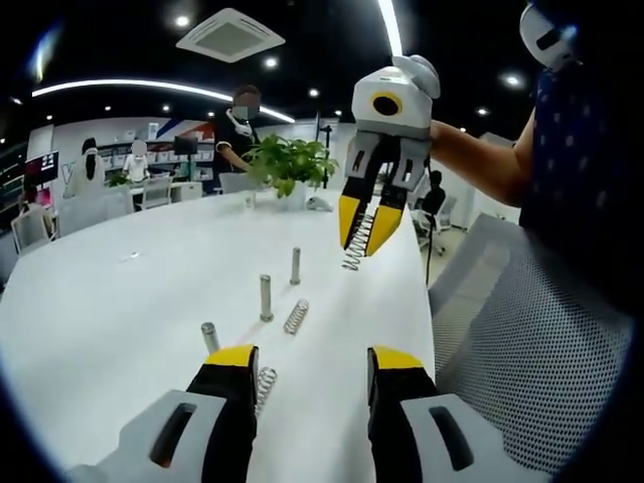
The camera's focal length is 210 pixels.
camera to the spot at pixel x=457, y=273 distance pls
Answer: Around 0.292 m.
camera to the spot at pixel x=359, y=102 distance pls
Answer: Around 0.160 m.
camera to the spot at pixel x=314, y=214 distance pls
Answer: Around 0.849 m.
camera to the spot at pixel x=475, y=227 distance pls
Answer: Around 0.278 m.
camera to the spot at pixel x=359, y=139 distance pls
Answer: Around 0.200 m.
camera to the spot at pixel x=378, y=344 distance pls
Answer: Around 0.219 m.
How far does the camera sit from the spot at pixel x=296, y=423?
Answer: Around 0.124 m.
Distance between the spot at pixel x=314, y=214 and the spot at pixel x=475, y=227 please
Answer: Around 0.642 m.
